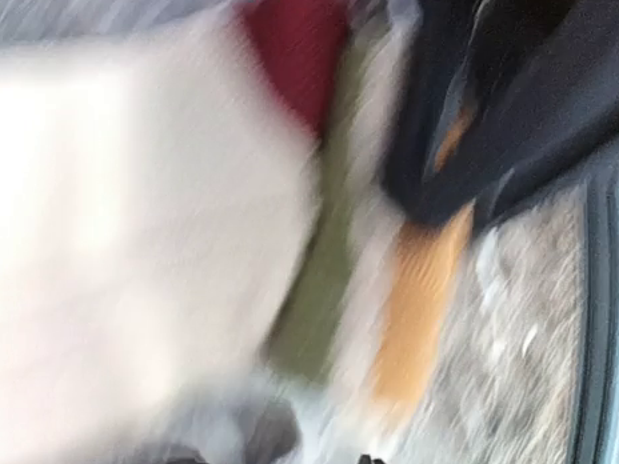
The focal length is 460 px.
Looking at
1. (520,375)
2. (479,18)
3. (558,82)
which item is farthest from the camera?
(520,375)

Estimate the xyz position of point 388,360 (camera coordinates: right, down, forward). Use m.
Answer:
(0.016, 0.025, 0.087)

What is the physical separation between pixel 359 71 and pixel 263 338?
0.062 m

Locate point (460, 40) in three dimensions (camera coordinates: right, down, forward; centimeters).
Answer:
(3.2, -4.0, 8.8)

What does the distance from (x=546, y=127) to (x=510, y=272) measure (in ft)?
0.288

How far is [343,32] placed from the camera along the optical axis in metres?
0.095

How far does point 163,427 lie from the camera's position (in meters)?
0.090

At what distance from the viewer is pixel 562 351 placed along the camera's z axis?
0.557 ft

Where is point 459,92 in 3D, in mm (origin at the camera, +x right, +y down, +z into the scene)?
(31, -29, 88)

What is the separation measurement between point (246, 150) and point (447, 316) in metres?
0.078

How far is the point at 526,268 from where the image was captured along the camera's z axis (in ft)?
0.503

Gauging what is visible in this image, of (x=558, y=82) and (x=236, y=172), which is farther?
(x=236, y=172)

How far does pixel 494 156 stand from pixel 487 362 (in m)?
0.090

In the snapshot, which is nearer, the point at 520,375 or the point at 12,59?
the point at 12,59

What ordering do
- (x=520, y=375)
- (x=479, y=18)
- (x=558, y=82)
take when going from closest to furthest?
(x=558, y=82)
(x=479, y=18)
(x=520, y=375)

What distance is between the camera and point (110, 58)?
0.084 metres

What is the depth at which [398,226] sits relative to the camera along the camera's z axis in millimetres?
90

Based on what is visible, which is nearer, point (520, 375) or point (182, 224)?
point (182, 224)

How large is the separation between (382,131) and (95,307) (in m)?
0.068

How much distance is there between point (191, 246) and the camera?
3.68 inches

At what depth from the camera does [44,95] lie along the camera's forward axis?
0.255ft

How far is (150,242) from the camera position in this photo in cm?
8.9
